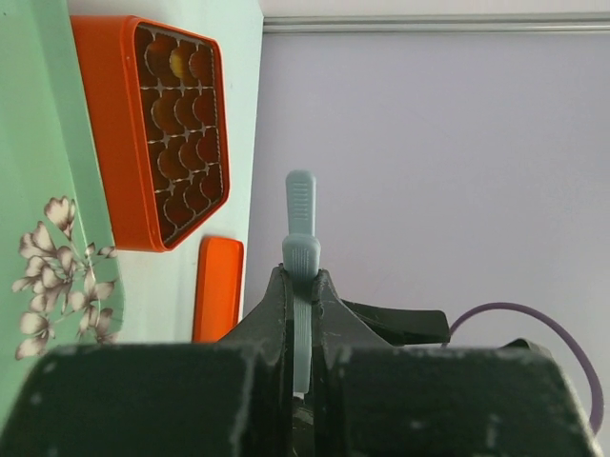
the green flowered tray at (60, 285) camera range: 0.270 m
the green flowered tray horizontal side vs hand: Left
